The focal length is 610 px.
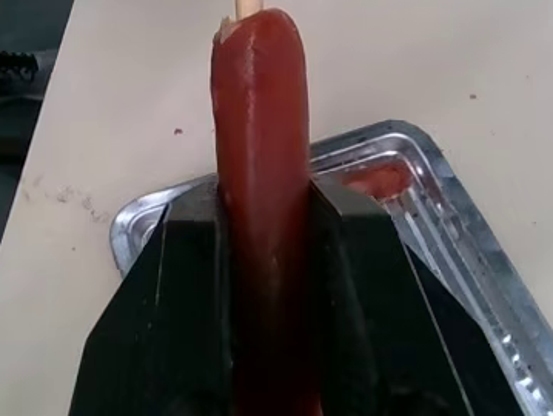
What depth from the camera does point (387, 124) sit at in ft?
0.815

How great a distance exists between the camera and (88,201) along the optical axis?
0.794 ft

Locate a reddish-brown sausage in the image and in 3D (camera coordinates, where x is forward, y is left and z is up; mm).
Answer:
(267, 164), at (86, 1, 6)

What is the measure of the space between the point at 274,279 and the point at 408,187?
163mm

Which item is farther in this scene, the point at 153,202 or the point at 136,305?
the point at 153,202

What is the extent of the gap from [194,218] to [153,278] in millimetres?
13

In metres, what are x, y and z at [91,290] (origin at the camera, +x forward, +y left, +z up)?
(0.225, 0.069, -0.030)

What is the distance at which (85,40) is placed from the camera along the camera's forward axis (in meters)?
0.282

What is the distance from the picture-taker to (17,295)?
22.3cm

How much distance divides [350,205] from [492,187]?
182 millimetres

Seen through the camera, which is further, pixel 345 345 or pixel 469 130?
pixel 469 130

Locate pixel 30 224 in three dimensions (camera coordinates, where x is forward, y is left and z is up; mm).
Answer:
(236, 97, -6)

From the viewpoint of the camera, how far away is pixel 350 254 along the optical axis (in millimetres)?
71

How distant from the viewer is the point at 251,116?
85mm

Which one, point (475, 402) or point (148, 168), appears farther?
point (148, 168)

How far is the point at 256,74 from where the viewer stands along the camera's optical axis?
0.280 feet

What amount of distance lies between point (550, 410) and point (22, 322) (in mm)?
180

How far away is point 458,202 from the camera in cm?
23.2
